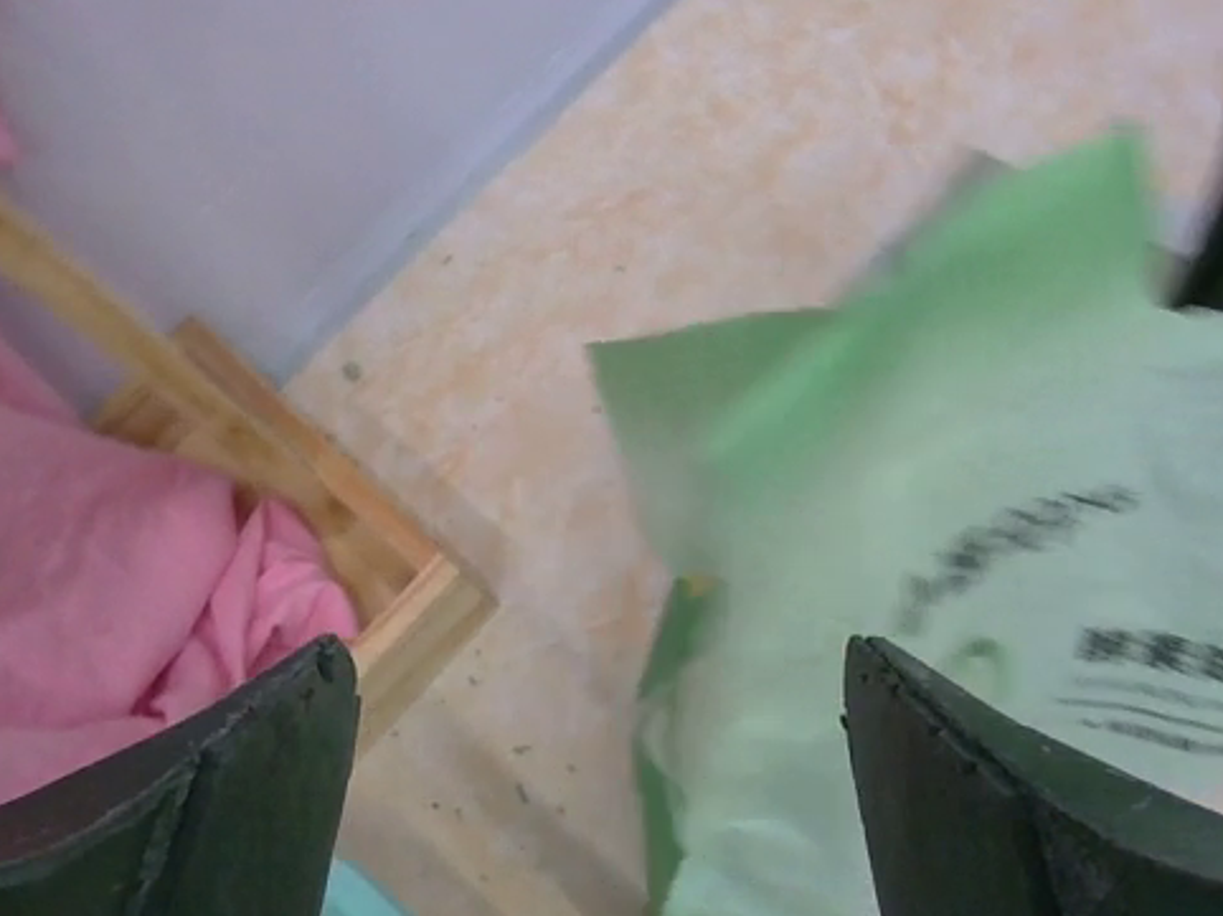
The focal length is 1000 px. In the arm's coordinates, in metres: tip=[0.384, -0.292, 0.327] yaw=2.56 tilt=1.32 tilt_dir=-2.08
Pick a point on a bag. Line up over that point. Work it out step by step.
Bag: at (1107, 503)
Spot straight below the gripper: (800, 880)
Offset right in the picture ≈ 0.092 m
Offset up in the picture ≈ 0.051 m
Picture right, in the arm's axes = (cos(yaw), sin(yaw)) = (cos(2.56), sin(2.56)) = (-0.836, 0.549)
Picture up, in the arm's axes = (-sin(yaw), cos(yaw)) = (-0.549, -0.836)
Move = offset right × picture right + offset up × picture up = 0.092 × (-0.836, 0.549) + 0.051 × (-0.549, -0.836) = (-0.105, 0.008) m
New position = tip + move = (0.384, -0.292) + (-0.105, 0.008) = (0.279, -0.284) m
Length of the move = √((-0.105)² + 0.008²) = 0.105 m
Lined up before the move (within 0.02 m)? 0.105 ≥ 0.02, so no
